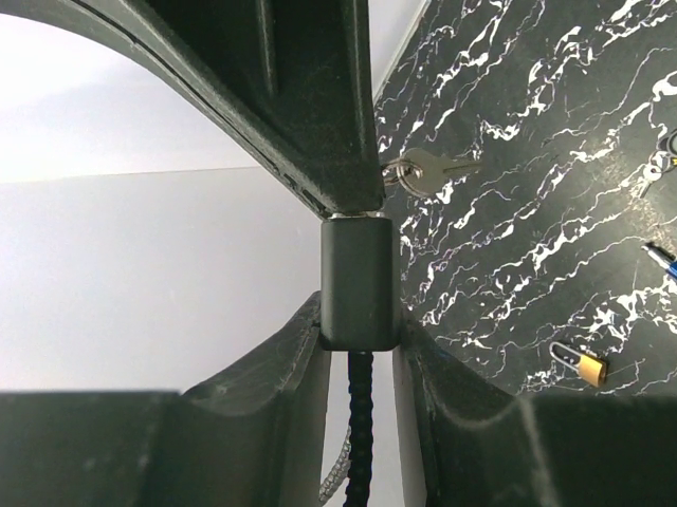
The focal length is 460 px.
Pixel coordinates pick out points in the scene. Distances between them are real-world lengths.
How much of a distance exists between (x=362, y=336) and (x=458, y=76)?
2.001 feet

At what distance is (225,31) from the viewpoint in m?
0.108

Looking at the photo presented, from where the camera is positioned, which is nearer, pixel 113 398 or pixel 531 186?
pixel 113 398

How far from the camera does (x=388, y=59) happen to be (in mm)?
768

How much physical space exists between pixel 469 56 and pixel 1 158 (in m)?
0.737

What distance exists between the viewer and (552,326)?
544 millimetres

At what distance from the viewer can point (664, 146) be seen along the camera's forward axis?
1.287ft

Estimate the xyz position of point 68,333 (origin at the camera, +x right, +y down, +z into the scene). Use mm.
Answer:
(-415, 123, 727)

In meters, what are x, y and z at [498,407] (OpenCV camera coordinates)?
(0.025, 0.024, 0.068)

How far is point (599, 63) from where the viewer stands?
444 mm

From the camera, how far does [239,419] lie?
48 mm

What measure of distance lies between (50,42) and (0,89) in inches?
4.30

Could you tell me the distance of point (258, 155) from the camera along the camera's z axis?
121 millimetres

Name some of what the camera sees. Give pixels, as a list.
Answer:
- key (427, 169)

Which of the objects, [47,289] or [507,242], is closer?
[507,242]

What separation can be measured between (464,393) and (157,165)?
0.907m

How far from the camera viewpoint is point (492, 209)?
23.84 inches

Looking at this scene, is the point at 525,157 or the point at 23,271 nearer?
the point at 525,157
